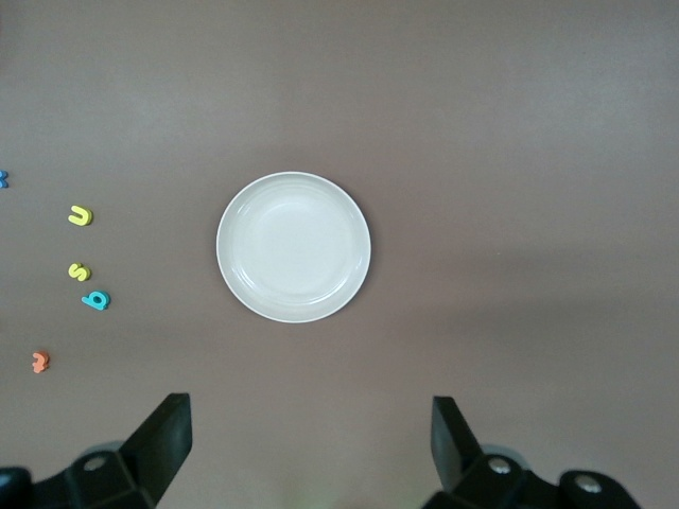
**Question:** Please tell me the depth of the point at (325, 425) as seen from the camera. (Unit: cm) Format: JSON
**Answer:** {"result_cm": 61.2}

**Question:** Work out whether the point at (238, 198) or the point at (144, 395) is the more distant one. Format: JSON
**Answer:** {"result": "point at (144, 395)"}

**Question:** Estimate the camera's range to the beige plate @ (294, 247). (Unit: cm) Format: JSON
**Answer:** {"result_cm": 55.0}

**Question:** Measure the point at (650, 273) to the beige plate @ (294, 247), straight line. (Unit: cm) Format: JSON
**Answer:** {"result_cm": 48.8}

